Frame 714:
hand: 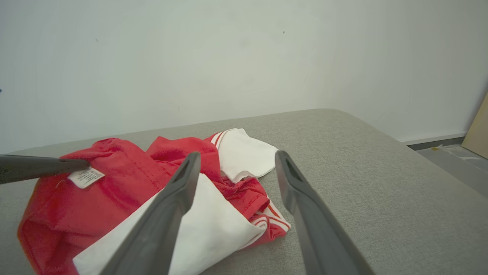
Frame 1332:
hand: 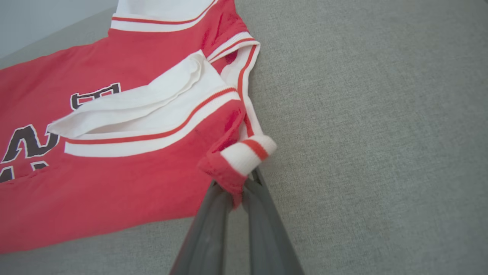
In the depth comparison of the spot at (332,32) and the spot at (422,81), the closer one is the spot at (422,81).
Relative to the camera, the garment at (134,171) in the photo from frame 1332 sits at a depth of 16.2 cm.
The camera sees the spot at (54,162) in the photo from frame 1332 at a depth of 18.0 cm.
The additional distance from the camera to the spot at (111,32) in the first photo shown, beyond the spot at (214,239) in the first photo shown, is 36.6 cm.
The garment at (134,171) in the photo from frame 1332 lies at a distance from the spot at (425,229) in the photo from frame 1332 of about 22.6 cm.
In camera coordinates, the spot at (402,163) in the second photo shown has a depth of 13.4 cm.
